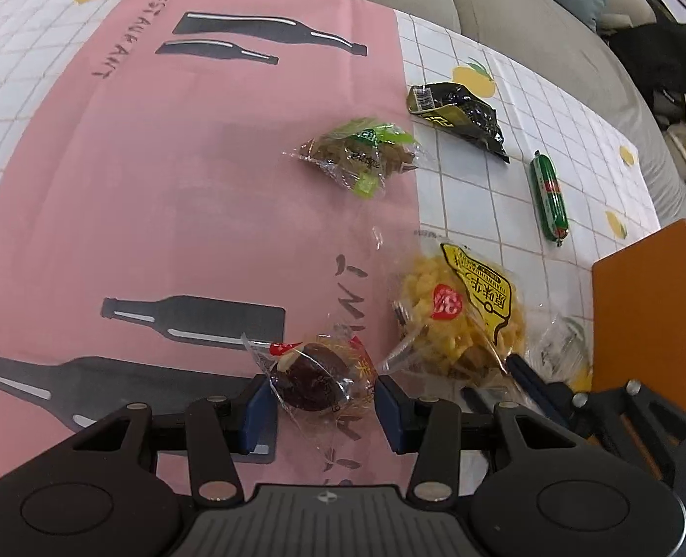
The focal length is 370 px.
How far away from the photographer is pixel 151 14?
0.239 metres

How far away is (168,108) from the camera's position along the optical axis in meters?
0.211

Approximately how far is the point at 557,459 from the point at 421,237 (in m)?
0.188

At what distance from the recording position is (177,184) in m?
0.197

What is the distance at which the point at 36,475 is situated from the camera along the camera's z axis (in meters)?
0.045

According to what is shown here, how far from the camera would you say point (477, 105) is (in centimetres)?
27.1

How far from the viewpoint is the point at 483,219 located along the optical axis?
26.1cm

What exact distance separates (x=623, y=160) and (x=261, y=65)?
53.3 centimetres

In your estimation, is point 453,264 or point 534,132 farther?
point 534,132

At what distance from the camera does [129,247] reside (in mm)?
177

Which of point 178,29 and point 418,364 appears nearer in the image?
point 418,364

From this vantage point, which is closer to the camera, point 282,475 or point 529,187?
point 282,475

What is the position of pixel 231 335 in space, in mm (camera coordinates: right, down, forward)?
(-57, 29, 180)

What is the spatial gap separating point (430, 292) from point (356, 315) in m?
0.044

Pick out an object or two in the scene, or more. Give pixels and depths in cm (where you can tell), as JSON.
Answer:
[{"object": "green sausage", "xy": [549, 198], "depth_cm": 27.6}, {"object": "orange box", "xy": [648, 323]}, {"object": "green-and-clear packet", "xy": [359, 154]}, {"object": "black packet", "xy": [460, 113], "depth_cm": 26.0}, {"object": "pink mat", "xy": [129, 191], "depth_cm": 18.6}, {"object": "dark round snack", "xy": [317, 382], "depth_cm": 13.5}]

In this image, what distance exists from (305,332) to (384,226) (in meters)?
0.086

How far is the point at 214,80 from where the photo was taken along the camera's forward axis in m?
0.230

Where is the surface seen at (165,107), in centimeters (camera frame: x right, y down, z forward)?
(-12.0, -12.0, 21.1)
